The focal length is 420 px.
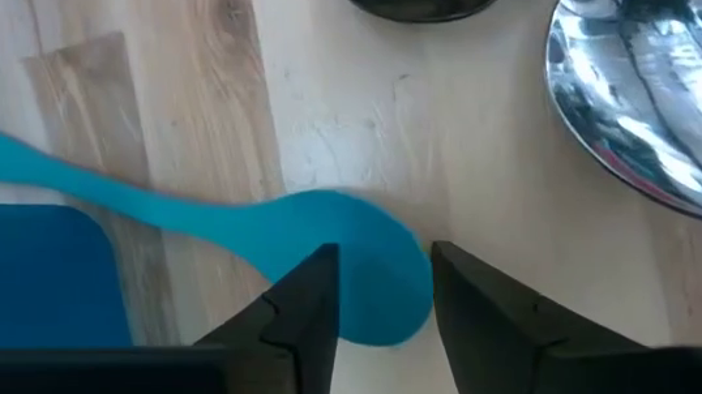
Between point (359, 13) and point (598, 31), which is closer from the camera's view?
point (598, 31)

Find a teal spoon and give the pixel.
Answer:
[320, 238]

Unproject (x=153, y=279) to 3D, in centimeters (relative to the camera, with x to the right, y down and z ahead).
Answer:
(-6.2, 2.6, 13.3)

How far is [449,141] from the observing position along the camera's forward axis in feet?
0.353

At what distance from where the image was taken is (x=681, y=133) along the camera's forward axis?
0.077 m

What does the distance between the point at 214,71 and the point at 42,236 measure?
6.8cm

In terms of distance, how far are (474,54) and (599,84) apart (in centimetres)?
3.2

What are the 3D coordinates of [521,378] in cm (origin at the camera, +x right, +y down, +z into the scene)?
(2.6, 2.7, 6.3)

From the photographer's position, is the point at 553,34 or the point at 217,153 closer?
the point at 553,34

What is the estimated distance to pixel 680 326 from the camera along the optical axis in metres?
0.099

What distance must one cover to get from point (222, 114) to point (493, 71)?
0.075 meters

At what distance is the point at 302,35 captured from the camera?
0.114 m

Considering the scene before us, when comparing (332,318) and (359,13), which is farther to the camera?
(359,13)

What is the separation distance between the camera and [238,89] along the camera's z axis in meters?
0.120

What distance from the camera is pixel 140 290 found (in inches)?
5.29

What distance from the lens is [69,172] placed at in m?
0.134

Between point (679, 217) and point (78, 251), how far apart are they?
0.522ft

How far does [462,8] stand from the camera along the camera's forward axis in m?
0.085
